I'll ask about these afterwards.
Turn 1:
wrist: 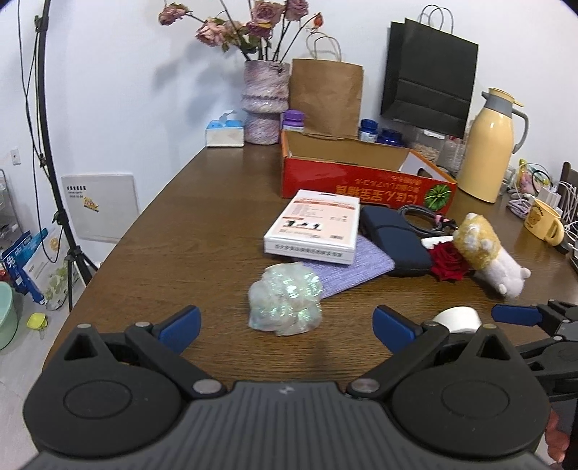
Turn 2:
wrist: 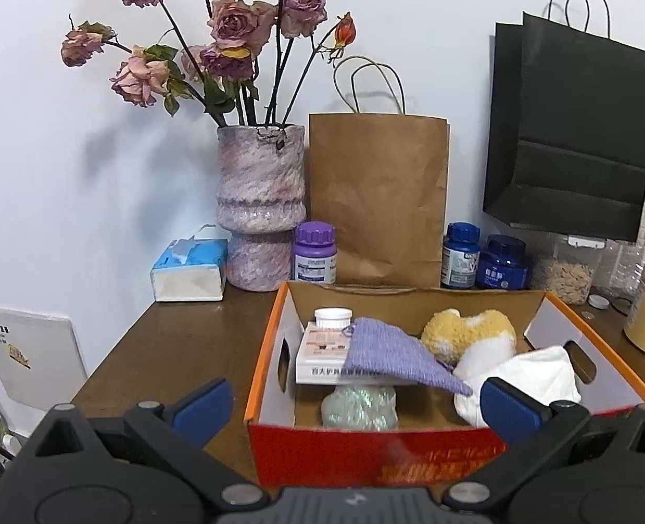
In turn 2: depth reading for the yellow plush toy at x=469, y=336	36.3 centimeters.
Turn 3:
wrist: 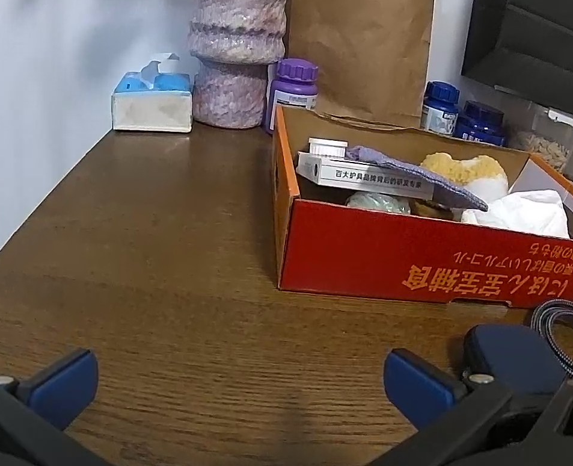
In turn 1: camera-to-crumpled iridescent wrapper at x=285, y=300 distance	20.4 centimeters.
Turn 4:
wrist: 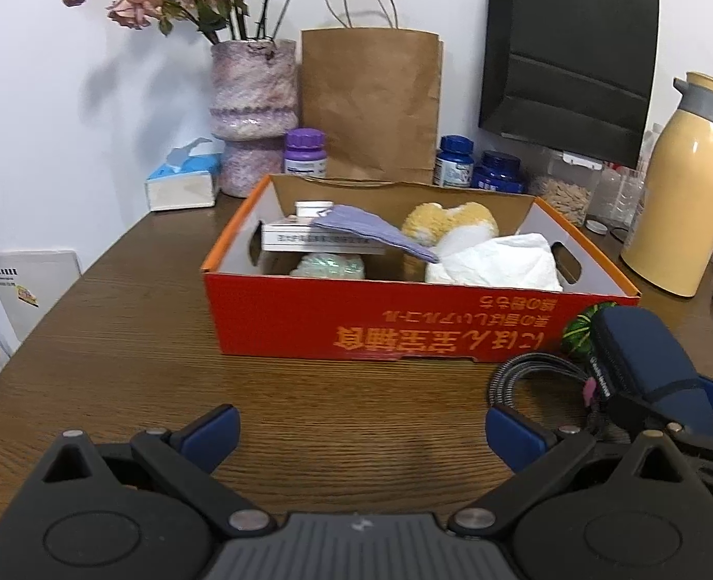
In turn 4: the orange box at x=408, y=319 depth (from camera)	25.1 centimeters.
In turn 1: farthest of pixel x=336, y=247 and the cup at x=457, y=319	Pixel x=336, y=247.
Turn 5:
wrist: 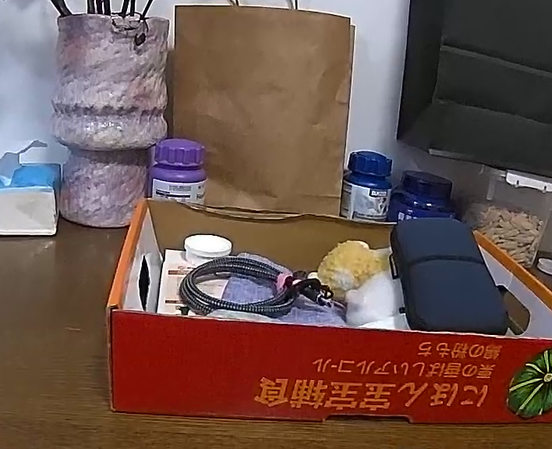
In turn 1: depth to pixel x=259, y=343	21.4 centimeters.
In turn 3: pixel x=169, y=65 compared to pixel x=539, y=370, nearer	Pixel x=539, y=370.
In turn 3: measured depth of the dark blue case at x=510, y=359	23.7 centimeters.
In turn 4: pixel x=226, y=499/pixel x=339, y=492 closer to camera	Pixel x=226, y=499.
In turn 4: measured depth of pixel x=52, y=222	69.3 centimeters.
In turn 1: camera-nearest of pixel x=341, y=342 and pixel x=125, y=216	Pixel x=341, y=342.
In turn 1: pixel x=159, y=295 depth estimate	24.4 centimeters.
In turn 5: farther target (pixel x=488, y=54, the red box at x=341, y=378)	Pixel x=488, y=54.
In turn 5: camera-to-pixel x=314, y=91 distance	65.8 centimeters.
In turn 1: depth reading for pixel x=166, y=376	6.2 centimeters.
